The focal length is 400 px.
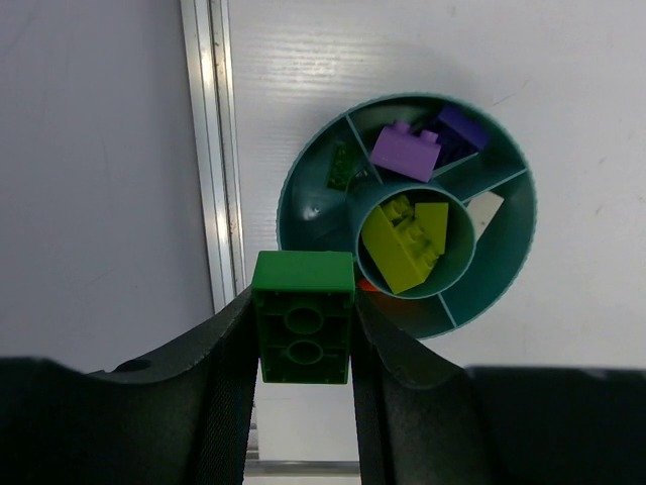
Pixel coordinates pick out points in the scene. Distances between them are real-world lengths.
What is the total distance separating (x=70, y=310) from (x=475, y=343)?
321mm

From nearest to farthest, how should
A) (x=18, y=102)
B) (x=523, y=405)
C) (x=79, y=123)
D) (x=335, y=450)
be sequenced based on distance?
(x=523, y=405)
(x=18, y=102)
(x=79, y=123)
(x=335, y=450)

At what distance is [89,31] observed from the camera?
7.78 inches

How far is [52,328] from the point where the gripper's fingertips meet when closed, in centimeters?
11.8

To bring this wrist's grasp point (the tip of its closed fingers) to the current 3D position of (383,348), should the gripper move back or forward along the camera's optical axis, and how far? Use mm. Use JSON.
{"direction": "back", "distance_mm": 62}

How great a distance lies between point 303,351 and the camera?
140 mm

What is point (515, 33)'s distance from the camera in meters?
0.28

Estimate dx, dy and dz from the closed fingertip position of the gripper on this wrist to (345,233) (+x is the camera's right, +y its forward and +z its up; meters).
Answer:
(0.023, 0.131, 0.026)

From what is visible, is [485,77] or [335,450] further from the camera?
[335,450]

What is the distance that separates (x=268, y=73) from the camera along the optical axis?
0.940ft

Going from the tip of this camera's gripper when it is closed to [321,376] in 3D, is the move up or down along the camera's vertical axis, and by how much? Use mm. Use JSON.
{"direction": "down", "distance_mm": 30}

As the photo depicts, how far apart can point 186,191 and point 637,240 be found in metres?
0.38

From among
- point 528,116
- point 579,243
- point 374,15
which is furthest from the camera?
point 579,243

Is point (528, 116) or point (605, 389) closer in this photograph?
point (605, 389)

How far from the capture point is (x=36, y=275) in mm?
164

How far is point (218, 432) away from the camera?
0.09 metres

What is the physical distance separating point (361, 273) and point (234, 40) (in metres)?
0.19

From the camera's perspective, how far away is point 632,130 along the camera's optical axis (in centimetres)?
29.6

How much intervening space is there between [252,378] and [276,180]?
0.21 meters

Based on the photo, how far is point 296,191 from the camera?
287 millimetres

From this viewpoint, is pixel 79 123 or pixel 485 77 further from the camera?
pixel 485 77

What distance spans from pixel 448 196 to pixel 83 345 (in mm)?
199

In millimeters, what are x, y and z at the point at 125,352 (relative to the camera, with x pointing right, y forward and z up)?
(-117, 235, -64)

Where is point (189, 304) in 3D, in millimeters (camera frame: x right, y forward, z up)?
(-111, 331, -50)

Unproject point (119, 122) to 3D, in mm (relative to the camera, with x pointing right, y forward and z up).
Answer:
(-116, 225, 70)

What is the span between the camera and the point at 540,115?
0.962ft
